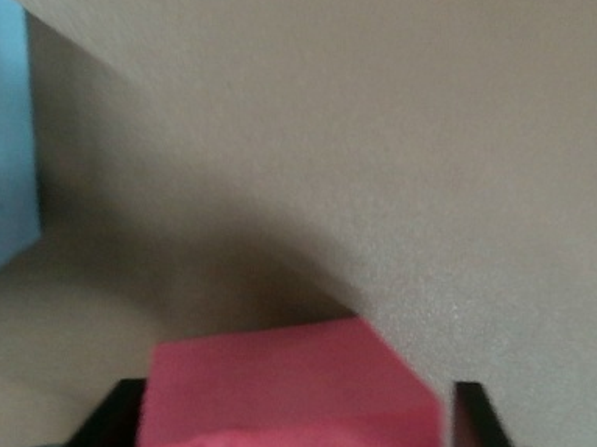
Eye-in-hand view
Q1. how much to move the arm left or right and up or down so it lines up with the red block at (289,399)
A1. Left by 0.0 in; up by 0.8 in

